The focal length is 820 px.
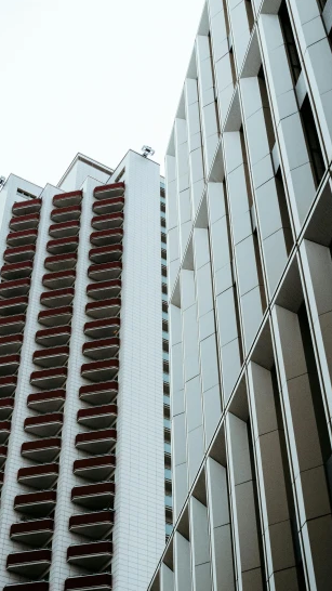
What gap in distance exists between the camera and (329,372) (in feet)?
45.0

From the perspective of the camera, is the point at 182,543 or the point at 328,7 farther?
the point at 182,543

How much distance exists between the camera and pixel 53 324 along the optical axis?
75.3m

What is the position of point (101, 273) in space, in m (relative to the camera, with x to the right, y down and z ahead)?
(-6.15, -2.08, 78.11)

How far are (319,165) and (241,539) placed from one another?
27.1ft

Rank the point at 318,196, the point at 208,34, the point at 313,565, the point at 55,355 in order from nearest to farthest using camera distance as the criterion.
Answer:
the point at 313,565
the point at 318,196
the point at 208,34
the point at 55,355

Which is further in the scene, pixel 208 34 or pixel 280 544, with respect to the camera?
pixel 208 34

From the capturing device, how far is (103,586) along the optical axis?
5464 centimetres

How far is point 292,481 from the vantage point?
14777 mm

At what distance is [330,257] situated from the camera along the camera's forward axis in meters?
16.0

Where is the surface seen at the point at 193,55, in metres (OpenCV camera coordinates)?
(1.14, -10.12, 35.59)

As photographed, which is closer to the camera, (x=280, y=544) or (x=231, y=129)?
(x=280, y=544)

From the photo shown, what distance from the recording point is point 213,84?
3140 cm

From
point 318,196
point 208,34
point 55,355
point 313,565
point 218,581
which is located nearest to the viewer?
point 313,565

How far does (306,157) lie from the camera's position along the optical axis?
18.0 m

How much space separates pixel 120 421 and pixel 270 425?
1890 inches

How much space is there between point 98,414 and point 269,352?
47.8 m

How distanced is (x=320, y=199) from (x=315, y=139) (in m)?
3.22

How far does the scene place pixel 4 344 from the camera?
73117 mm

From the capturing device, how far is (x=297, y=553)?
48.9 ft

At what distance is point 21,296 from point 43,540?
87.6 feet

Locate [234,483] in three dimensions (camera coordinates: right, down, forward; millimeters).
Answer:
(1593, 4383, 18957)

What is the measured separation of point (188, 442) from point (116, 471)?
128 feet
